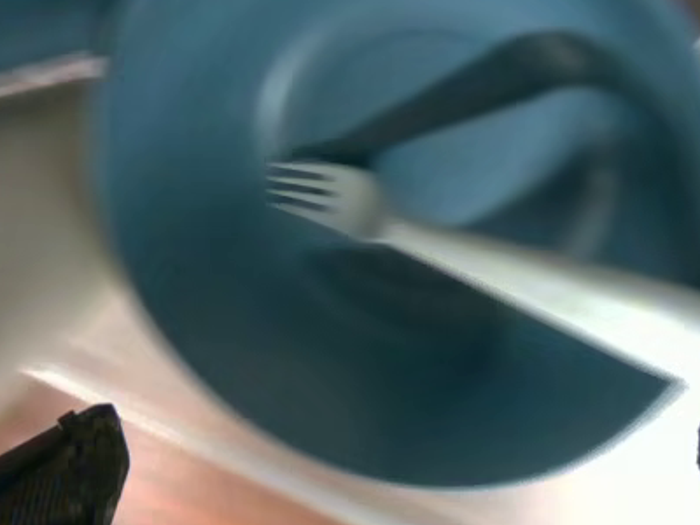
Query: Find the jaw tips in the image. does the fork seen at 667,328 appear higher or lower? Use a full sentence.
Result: In the image, the fork seen at 667,328 appears higher than the jaw tips.
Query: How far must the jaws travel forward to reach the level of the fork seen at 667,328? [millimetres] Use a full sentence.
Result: Measured along the approach axis, the fingertips are short of the fork seen at 667,328 by 36 millimetres.
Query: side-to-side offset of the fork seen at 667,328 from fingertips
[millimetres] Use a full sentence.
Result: Compared with the fingertips, the fork seen at 667,328 sits off to the side by 61 millimetres right.
